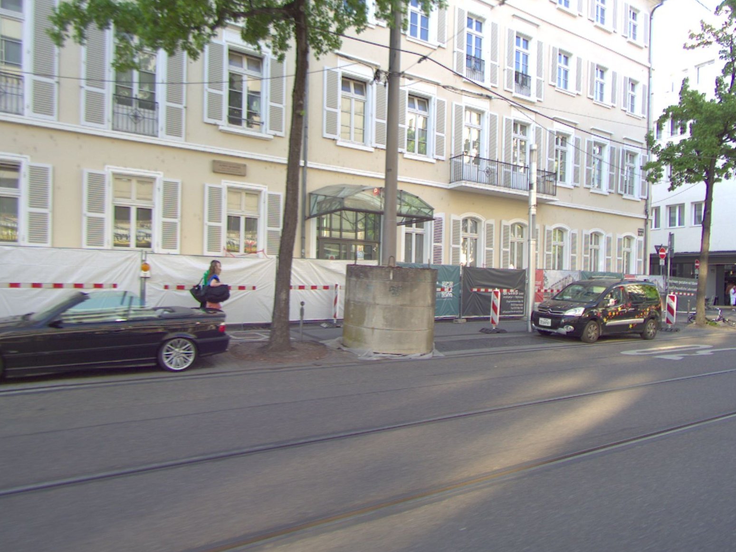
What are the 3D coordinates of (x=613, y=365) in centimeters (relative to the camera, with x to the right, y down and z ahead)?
(452, 158, 876)

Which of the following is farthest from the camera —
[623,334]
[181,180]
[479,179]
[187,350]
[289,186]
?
[479,179]

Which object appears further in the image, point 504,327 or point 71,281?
point 504,327

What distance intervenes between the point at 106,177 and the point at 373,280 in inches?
291

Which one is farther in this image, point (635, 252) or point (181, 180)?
point (635, 252)

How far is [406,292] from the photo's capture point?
402 inches

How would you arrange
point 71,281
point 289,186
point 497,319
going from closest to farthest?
point 289,186 → point 71,281 → point 497,319

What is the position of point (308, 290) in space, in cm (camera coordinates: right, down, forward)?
(-177, 42, 1390)

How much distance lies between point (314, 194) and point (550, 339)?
26.5ft

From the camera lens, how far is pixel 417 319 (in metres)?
10.4

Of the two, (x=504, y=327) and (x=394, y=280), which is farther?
(x=504, y=327)

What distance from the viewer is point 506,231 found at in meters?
19.4

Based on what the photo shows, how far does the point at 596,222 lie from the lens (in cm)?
2270

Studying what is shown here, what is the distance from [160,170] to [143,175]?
18.3 inches

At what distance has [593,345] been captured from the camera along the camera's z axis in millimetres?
11827

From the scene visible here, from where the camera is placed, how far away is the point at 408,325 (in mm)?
10279

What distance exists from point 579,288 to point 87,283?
14208mm

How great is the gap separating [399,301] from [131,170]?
7737mm

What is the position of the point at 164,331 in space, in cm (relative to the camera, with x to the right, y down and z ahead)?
(-336, 88, 761)

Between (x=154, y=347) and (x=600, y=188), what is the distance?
21.6m

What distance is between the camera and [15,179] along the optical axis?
10.8 meters

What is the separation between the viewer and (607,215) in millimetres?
23173

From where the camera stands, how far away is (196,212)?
12858 mm
